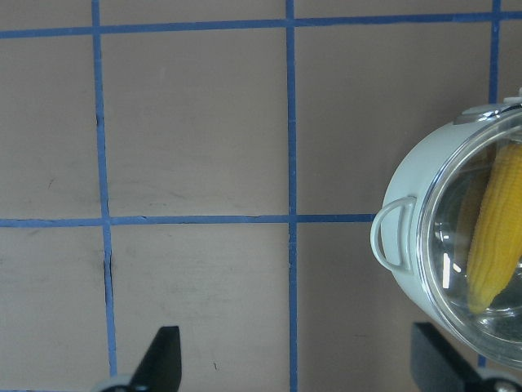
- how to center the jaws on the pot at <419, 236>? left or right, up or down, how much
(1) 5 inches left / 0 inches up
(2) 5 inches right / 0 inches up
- 2
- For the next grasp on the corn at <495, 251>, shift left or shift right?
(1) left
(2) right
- 2
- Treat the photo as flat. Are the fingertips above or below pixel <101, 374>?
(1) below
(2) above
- 2
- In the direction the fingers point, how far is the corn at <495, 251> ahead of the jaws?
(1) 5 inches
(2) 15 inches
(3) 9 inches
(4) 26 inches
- 3
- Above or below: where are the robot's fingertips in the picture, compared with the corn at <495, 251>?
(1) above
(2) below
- 2
